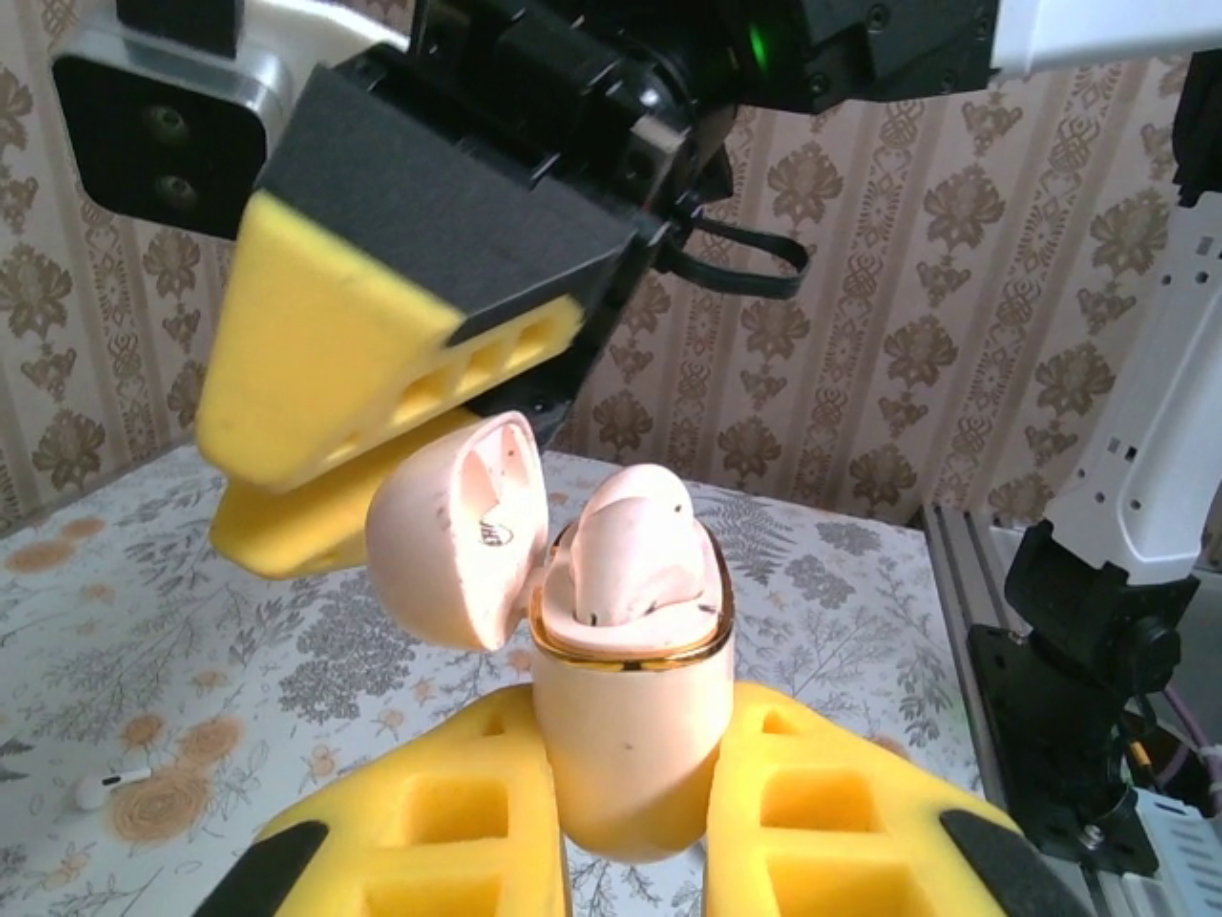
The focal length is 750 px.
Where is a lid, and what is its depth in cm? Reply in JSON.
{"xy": [455, 526], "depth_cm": 7.2}
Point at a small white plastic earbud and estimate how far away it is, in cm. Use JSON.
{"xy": [96, 788], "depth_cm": 37.2}
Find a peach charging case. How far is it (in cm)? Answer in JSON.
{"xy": [634, 698], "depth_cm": 7.0}
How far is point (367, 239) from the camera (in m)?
0.106
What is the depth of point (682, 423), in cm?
80.7
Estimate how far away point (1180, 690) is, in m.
0.557
